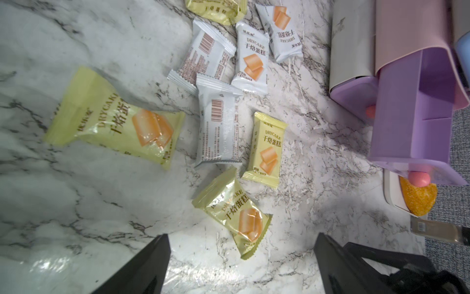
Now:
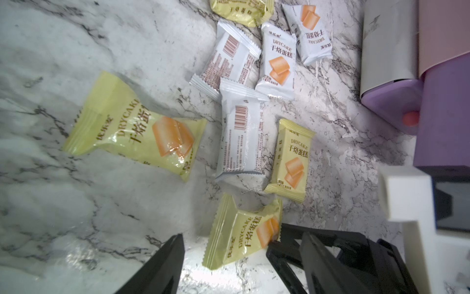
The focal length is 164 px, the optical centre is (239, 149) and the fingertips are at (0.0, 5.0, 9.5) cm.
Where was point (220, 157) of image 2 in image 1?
[199, 147]
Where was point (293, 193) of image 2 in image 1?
[268, 179]
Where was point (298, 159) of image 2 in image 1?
[272, 148]
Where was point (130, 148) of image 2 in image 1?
[111, 138]
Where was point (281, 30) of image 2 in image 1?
[255, 29]
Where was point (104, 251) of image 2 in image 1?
[89, 236]
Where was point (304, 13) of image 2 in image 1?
[276, 14]
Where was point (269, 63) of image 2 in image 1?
[243, 60]
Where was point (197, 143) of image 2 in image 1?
[176, 134]
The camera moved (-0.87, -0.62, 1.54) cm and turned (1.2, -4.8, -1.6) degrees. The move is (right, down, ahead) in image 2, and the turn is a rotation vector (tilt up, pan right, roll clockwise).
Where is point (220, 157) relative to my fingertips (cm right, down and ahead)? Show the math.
Same point in image 1: (199, 147)
Lens distortion: small
Without the rotation = (199, 147) rotated by (-1.2, 4.8, 1.6) degrees = (213, 150)
Shift in x = 213 − 220 = -7 px, too small to triangulate
Depth ≈ 15.0 cm
Right of the camera = (x − centre x) × depth / focal length = (220 − 239) × 15.0 / 164 = -1.7 cm
Down from the camera = (y − centre y) × depth / focal length = (157 − 149) × 15.0 / 164 = 0.7 cm
Offset = (right, down, depth) − fingertips = (-1.7, 0.7, 15.0) − (0.0, 5.0, 9.5) = (-1.7, -4.3, 5.5) cm
Between the fingers? no
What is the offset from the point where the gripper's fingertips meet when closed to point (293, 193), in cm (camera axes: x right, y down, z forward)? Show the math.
Same point in image 1: (268, 179)
Lens distortion: small
Without the rotation = (268, 179) rotated by (-1.2, 4.8, 1.6) degrees = (282, 184)
Shift in x = 282 − 293 = -11 px
Pixels from centre = 282 − 239 = 43 px
Depth = (focal length × move right − pixels from centre × move ahead) / shift = (164 × (-0.87) − 43 × 1.54) / (-11) = (-142.68 − 66.22) / (-11) = -208.9 / (-11) = 19.0 cm
Right of the camera ≈ 6.2 cm
Down from the camera ≈ 4.7 cm
Offset = (right, down, depth) − fingertips = (6.2, 4.7, 19.0) − (0.0, 5.0, 9.5) = (6.2, -0.3, 9.5) cm
Between the fingers? no
